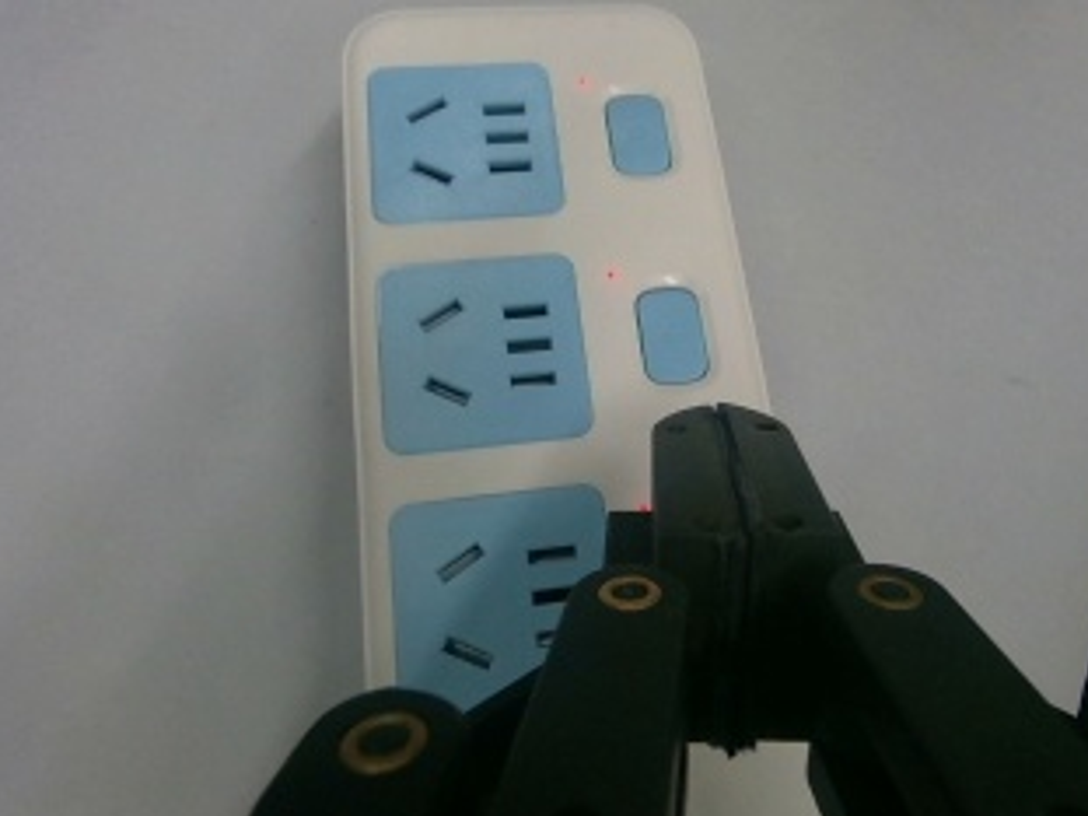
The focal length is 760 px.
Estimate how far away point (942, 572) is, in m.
0.16
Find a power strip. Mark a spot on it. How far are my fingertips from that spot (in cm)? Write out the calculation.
Where the fingertips would meet: at (708, 471), depth ≈ 11.4 cm
Power strip: at (554, 313), depth ≈ 13.5 cm
Ahead = object depth − fingertip depth = 13.5 − 11.4 = 2.1 cm
Right of the fingertips ≈ -2.5 cm
Down from the fingertips ≈ -2.6 cm
Straight-line distance = √(ahead² + right² + down²) = √(2.1² + (-2.5)² + (-2.6)²) = 4.2 cm
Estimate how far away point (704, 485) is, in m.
0.08
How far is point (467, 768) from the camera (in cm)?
5.6
